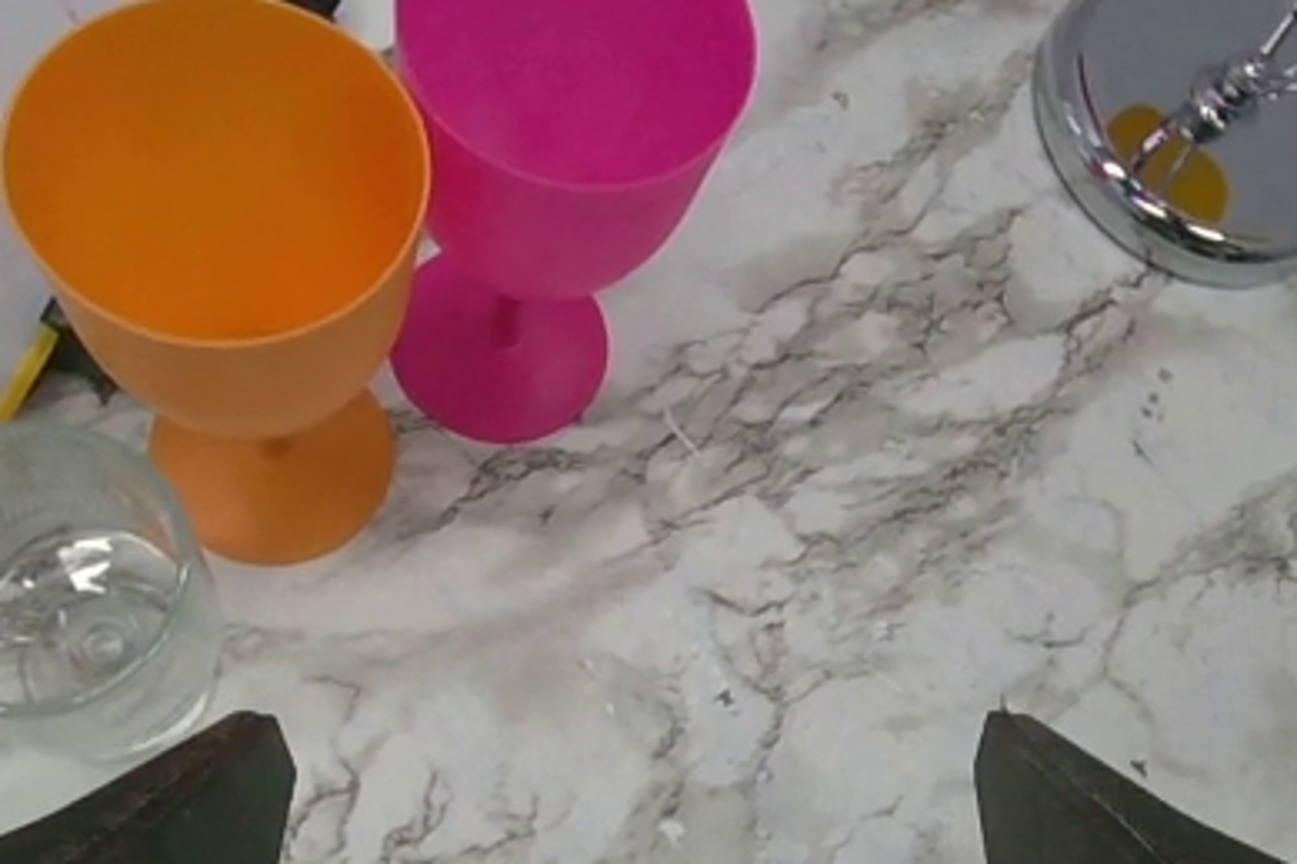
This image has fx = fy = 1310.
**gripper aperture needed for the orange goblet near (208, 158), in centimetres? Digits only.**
8.2

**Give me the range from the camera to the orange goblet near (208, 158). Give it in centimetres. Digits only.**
31.0

